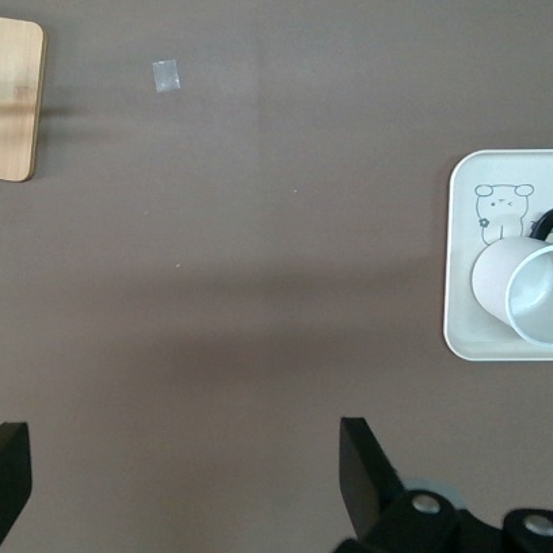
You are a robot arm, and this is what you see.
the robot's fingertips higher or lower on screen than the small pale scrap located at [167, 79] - Lower.
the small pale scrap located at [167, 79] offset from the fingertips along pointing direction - 38.2 centimeters.
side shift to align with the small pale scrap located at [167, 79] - Left: 4.4 centimeters.
